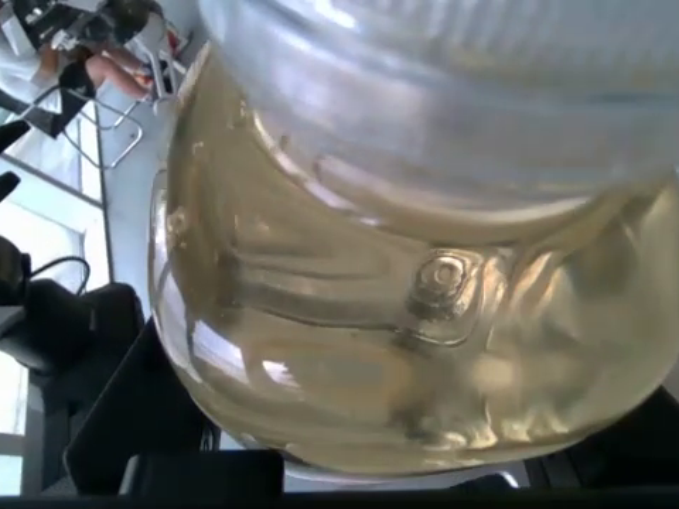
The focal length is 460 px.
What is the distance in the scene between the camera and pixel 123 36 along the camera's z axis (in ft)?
4.824

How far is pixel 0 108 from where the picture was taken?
9.065 ft

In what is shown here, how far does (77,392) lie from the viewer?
1.462 feet

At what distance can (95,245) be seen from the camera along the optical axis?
2726mm

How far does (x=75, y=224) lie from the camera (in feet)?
9.666

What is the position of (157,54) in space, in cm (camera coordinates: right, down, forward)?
(-75.1, -82.7, 184.3)

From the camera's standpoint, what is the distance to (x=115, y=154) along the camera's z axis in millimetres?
3166

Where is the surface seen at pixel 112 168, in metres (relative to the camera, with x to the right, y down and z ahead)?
(-1.583, -0.597, 3.101)

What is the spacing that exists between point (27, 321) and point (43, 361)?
47 millimetres

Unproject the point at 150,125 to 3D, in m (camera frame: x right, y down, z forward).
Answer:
(-1.303, -0.893, 3.083)

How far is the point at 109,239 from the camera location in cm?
262.3

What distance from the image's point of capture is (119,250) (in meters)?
2.492

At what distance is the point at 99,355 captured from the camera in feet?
1.518
